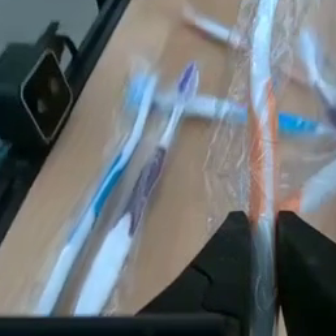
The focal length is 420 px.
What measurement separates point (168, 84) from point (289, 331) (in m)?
0.239

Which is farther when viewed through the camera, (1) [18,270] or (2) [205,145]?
(2) [205,145]

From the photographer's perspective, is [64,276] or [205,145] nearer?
[64,276]

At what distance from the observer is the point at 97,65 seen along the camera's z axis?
319 millimetres

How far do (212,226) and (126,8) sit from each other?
0.224 meters

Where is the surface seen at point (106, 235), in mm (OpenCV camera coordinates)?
(-31, 35, 226)

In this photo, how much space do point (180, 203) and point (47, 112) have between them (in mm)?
96

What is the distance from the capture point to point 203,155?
0.857 ft

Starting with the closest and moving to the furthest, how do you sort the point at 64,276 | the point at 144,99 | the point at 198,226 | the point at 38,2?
the point at 64,276, the point at 198,226, the point at 144,99, the point at 38,2

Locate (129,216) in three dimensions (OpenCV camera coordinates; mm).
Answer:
(-20, 26, 230)

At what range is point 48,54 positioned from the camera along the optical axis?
0.827 ft

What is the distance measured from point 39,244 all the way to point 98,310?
5.2cm

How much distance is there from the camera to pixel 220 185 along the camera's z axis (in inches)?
9.69

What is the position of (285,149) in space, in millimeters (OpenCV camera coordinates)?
(75, -12, 261)

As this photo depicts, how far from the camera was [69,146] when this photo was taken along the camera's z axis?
273 millimetres

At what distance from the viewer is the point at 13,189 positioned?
25.7cm

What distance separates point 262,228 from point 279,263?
0.011 meters

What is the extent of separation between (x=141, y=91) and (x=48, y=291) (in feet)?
0.420

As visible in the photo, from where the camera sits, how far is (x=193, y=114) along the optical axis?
0.922 ft

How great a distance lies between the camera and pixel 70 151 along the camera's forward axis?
10.64 inches

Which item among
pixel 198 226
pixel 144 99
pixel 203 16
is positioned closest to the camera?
pixel 198 226

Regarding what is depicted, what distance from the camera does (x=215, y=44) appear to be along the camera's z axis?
1.073 feet

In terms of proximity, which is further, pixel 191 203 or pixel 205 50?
pixel 205 50
